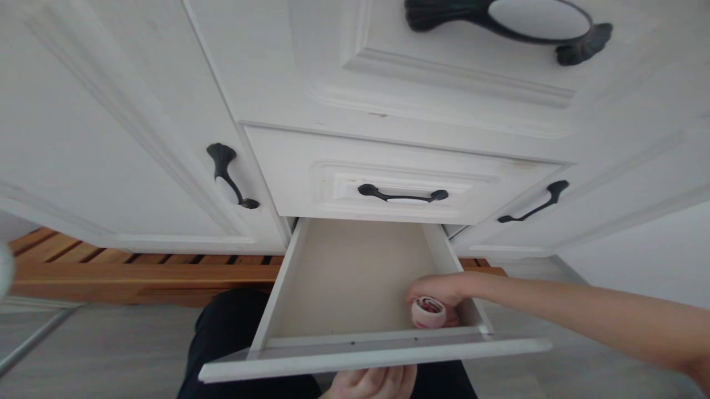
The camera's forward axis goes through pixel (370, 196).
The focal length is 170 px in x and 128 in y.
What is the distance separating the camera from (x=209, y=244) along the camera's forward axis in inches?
15.31

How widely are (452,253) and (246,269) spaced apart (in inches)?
21.37

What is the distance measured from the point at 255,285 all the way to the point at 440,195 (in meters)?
0.53

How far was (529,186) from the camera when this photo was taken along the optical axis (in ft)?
0.88

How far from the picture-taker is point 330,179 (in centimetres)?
24.0

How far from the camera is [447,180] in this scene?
251 millimetres

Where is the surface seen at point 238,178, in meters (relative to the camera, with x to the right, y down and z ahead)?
(-0.174, -0.032, 0.228)

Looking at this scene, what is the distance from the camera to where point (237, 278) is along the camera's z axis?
1.445 ft

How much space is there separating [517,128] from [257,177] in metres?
0.31

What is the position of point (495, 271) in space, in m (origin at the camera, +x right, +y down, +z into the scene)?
(0.417, 0.328, 0.569)

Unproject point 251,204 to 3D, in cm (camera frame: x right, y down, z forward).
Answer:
(-18.3, 1.5, 26.6)

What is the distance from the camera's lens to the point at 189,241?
36.6 centimetres

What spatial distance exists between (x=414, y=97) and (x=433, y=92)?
16 mm

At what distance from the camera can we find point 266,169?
0.21 metres

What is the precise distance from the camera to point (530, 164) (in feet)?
0.74

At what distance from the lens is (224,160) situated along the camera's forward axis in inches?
7.36

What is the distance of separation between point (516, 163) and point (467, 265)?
1.856 feet
